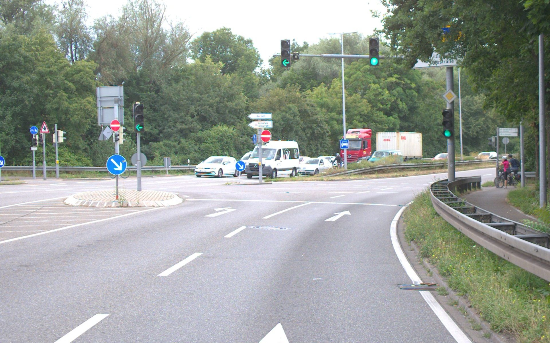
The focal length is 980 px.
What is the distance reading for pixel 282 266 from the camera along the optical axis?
1399cm

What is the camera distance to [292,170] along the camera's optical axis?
224ft

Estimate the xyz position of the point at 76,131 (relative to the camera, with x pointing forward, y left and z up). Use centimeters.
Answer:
(7852, 1570, 294)

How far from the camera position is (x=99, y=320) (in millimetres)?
8872

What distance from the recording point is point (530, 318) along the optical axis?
8.01 m

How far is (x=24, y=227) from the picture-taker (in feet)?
68.3

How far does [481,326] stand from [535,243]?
4.81 feet

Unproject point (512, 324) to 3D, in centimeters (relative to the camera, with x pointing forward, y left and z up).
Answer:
(834, -203, -133)

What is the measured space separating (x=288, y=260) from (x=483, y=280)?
5.03 metres

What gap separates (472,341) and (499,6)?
8.39m

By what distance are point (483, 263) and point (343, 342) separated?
14.6ft

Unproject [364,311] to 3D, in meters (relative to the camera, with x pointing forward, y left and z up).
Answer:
(10.01, -0.93, -1.46)

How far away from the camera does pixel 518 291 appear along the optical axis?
31.4 ft

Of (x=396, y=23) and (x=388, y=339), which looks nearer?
(x=388, y=339)

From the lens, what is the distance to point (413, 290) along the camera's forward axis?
11852mm

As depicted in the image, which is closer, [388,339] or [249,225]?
[388,339]

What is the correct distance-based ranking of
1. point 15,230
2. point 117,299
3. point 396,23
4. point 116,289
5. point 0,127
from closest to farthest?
point 117,299
point 116,289
point 15,230
point 396,23
point 0,127

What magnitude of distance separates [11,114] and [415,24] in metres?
53.5

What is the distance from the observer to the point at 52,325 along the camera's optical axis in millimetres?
8556

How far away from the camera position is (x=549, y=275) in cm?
894

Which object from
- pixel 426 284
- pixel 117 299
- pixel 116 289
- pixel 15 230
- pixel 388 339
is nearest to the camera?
pixel 388 339

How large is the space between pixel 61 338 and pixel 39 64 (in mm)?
71367

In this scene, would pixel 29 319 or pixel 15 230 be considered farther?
pixel 15 230
